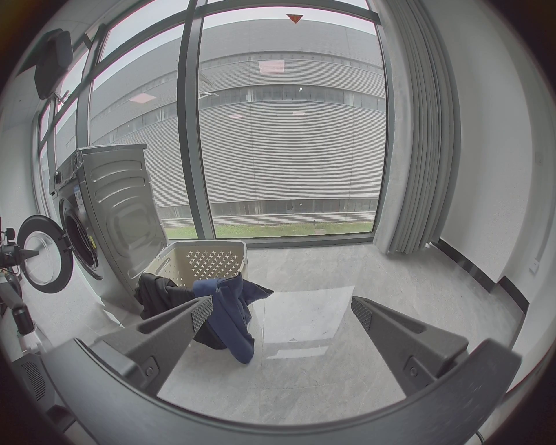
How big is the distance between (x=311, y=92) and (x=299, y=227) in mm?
1020

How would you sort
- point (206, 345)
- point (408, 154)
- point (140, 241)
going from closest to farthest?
point (206, 345), point (140, 241), point (408, 154)

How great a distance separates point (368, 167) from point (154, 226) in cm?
151.3

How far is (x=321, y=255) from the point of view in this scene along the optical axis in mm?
1082

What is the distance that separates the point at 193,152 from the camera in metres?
0.864

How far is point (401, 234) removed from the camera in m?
0.922

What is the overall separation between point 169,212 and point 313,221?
1224 mm

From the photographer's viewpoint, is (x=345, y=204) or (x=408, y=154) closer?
(x=408, y=154)

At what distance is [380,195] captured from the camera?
1128mm

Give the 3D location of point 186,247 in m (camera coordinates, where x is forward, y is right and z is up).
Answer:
(0.623, -0.422, -0.115)

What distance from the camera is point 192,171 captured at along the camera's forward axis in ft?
2.901

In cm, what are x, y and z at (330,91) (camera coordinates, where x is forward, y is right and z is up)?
(81.2, 36.9, 91.6)

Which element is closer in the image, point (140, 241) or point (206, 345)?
point (206, 345)

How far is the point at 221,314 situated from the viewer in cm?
38.1

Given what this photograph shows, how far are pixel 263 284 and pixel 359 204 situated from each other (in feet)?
3.216

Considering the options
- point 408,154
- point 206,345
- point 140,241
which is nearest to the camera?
point 206,345

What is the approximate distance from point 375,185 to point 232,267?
1223 mm

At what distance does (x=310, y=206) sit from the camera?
1.162 meters

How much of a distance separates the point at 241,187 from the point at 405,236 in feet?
4.231

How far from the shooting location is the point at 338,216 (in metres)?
1.203

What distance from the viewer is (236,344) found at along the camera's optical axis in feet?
1.342

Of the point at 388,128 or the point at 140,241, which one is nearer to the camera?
the point at 140,241

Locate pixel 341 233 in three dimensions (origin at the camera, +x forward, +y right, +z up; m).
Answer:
(1.270, 0.561, -0.098)
